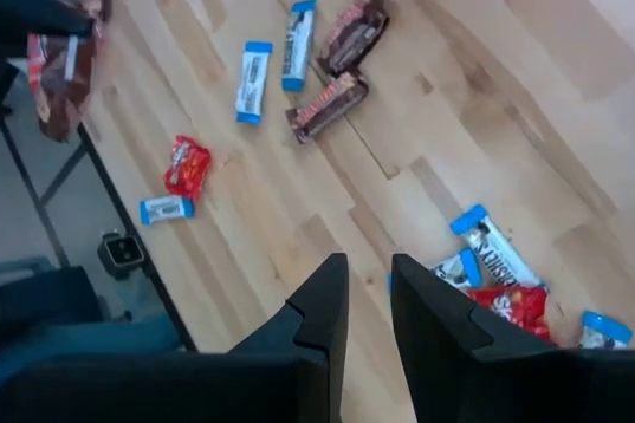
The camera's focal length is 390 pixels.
In standard pixel coordinates, does the dark brown candy bar @ (347, 90) have a larger x-coordinate than the red pack @ (192, 157)? Return JSON.
Answer:
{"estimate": "yes"}
Looking from the camera, on which side of the red pack @ (192, 157) would you fail to find the dark brown candy bar @ (347, 90), left or right? Return JSON.
Answer:
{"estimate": "left"}
